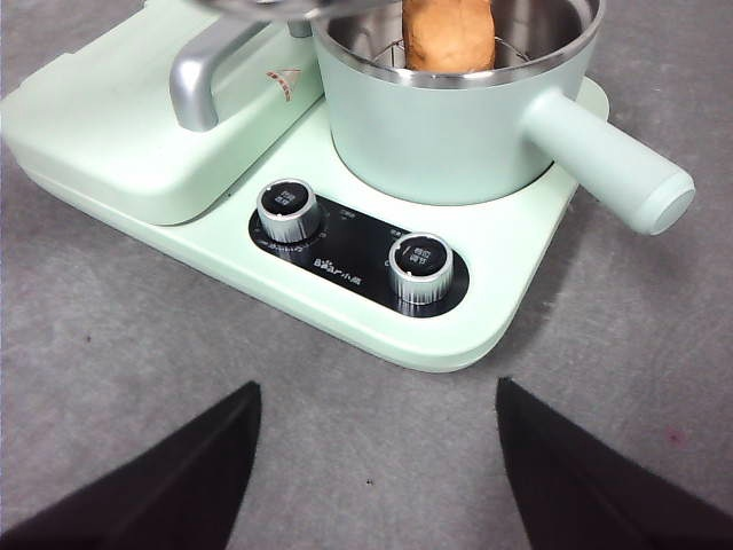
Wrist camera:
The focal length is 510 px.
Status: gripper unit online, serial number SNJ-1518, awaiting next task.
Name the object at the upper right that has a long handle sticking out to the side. A cooking pot
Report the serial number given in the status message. The serial number is SNJ-1518.
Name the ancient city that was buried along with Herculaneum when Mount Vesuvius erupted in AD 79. Pompeii
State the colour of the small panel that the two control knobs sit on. Black
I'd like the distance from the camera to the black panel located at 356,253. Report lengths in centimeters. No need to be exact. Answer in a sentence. It's 29cm away.
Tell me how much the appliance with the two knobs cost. The photo can't show what the appliance cost, so I can't tell.
